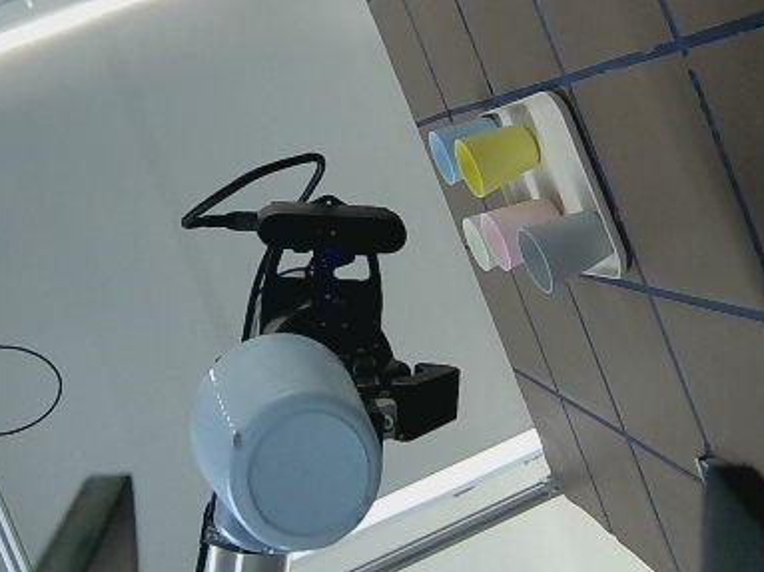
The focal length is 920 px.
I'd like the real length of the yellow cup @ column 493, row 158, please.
10.1cm
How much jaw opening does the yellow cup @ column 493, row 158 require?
6.5cm
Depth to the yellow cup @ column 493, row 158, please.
111.7cm
